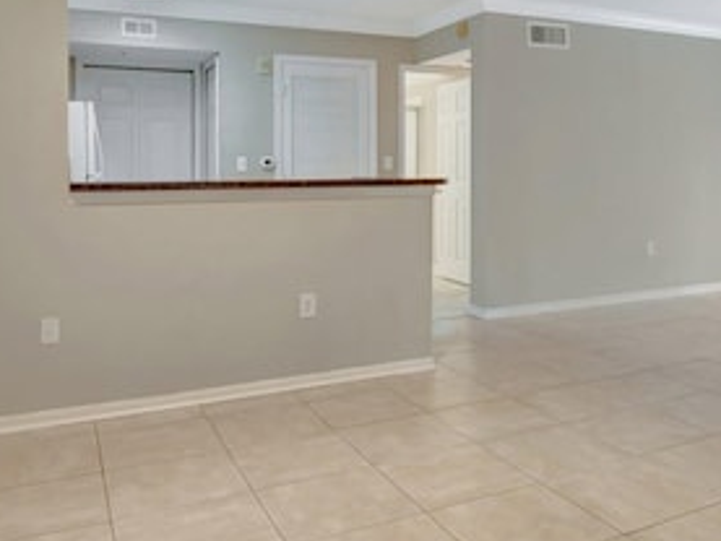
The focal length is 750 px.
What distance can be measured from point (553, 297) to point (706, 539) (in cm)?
385

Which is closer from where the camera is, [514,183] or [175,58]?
[514,183]

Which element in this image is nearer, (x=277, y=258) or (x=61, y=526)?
(x=61, y=526)

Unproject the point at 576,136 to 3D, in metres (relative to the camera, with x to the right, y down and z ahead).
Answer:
(1.81, -1.13, 5.96)

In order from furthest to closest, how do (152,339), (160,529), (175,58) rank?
1. (175,58)
2. (152,339)
3. (160,529)

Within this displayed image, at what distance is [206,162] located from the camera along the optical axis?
718 cm

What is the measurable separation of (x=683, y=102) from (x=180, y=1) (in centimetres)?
444

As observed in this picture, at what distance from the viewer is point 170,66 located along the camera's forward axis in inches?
287

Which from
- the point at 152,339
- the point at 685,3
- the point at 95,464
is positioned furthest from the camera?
the point at 685,3

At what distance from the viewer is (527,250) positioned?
19.3 feet

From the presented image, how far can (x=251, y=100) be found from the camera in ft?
20.9

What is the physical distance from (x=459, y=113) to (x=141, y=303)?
14.8 feet

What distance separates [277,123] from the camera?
6435 millimetres

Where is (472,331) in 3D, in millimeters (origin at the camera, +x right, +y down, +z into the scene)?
(830, 424, 5409)

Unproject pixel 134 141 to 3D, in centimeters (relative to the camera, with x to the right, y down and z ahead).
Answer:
(-211, -127, 747)

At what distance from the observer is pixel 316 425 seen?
355cm

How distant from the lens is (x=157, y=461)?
3240 mm

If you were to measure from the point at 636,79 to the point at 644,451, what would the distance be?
13.7 ft

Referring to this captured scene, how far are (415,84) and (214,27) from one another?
2.82 meters

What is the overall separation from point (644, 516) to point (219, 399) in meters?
2.23

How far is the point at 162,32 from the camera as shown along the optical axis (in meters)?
6.19

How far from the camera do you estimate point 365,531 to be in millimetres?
2518

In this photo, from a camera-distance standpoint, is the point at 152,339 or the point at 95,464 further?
the point at 152,339
